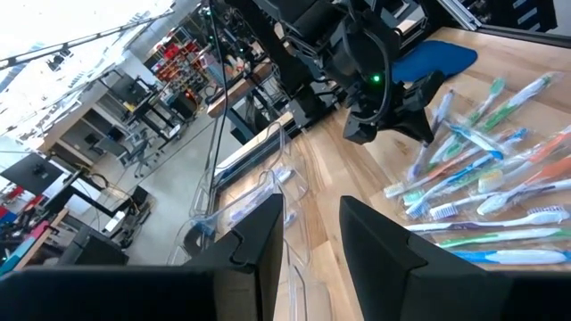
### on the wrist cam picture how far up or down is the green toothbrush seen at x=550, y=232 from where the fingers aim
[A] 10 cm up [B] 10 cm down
B

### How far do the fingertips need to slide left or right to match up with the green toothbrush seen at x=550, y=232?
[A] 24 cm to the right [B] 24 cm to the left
A

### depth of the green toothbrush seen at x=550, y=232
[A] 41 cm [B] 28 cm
B

